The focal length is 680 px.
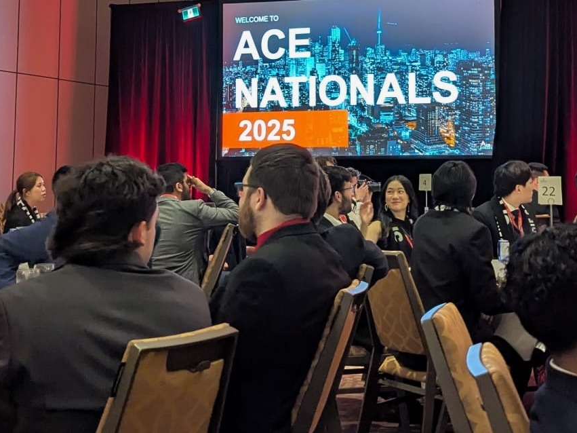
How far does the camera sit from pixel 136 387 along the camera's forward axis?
1.16m

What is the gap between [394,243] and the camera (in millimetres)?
4467

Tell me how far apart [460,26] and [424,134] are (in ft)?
3.73

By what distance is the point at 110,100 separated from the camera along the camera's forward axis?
28.5ft

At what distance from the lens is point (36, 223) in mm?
2507

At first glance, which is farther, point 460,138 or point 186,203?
point 460,138

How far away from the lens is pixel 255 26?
7.53 meters

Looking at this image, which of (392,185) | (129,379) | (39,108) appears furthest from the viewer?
(39,108)

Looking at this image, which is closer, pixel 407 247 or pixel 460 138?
pixel 407 247

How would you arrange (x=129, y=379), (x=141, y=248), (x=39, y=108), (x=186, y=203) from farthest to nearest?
(x=39, y=108) > (x=186, y=203) > (x=141, y=248) > (x=129, y=379)

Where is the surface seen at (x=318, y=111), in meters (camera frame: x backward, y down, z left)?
(-7.21, -1.12, -0.32)

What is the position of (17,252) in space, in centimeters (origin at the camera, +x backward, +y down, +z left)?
(-248, 13, 97)

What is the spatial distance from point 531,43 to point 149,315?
21.3 ft

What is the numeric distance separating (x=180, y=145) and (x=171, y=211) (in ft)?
15.1

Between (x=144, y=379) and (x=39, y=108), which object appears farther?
(x=39, y=108)

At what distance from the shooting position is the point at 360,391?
132 inches

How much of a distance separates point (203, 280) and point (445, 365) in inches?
88.2

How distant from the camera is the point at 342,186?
3437 mm

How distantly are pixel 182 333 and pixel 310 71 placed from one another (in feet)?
20.3

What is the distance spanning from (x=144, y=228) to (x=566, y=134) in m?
6.29

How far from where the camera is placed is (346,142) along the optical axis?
7.13 metres

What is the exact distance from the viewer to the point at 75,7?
28.0ft

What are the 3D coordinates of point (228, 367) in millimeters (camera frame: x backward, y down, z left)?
(-1340, 297, 118)
